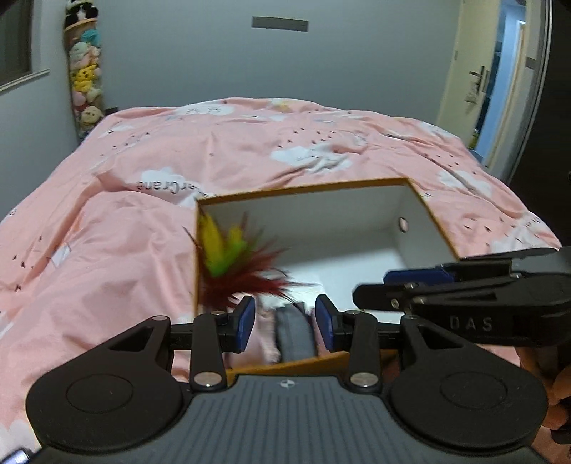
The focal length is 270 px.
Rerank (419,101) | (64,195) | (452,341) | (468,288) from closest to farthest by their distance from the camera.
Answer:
(452,341) → (468,288) → (64,195) → (419,101)

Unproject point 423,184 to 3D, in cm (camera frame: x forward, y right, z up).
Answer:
(68.6, 39.3, 16.0)

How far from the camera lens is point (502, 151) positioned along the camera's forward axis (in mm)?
1527

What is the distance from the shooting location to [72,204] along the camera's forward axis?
0.377m

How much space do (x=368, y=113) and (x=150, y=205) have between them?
3.526ft

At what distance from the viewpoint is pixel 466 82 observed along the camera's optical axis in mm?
1533

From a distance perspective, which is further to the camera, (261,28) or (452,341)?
(261,28)

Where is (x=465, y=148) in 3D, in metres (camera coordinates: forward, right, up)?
(0.892, 0.755, 0.384)

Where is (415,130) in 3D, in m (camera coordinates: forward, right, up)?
(0.996, 0.562, 0.476)

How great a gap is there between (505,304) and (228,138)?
0.644 meters

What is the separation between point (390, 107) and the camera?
206.8 cm

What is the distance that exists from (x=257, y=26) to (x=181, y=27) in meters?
0.562

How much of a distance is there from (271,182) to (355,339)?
497 mm

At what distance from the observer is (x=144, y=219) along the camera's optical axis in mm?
399

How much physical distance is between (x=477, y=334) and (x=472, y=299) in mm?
18

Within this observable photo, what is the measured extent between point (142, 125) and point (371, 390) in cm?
106.7

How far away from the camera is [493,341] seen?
0.075 meters

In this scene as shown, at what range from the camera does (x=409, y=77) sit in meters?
1.868

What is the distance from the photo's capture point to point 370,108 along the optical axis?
2060 mm

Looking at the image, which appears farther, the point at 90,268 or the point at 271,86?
the point at 271,86

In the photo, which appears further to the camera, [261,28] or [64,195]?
[261,28]

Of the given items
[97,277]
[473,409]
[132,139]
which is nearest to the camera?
[473,409]

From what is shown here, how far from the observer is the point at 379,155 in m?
0.799
